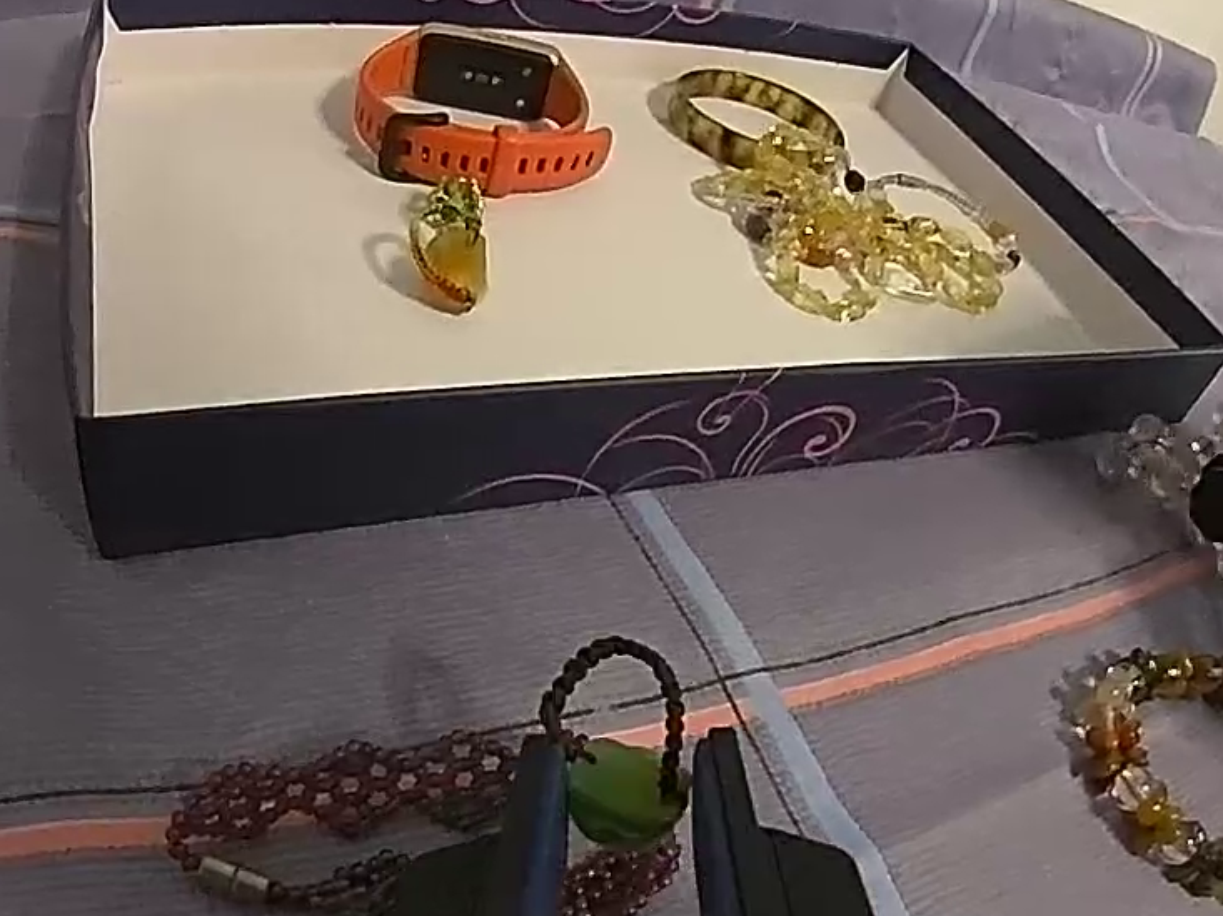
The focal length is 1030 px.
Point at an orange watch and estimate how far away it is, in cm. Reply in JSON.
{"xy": [543, 149], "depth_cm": 25.1}
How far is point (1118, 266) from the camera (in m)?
0.297
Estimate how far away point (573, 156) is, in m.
0.258
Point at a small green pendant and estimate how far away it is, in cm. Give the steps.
Pixel: (616, 803)
Edges: (626, 744), (626, 846)
Size in the image = 846 - 744 = 102 px
True size ≈ 1.3 cm
Distance from the camera = focal length * true size / size in the image = 1030 * 1.3 / 102 = 13.1 cm
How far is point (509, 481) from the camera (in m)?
0.183
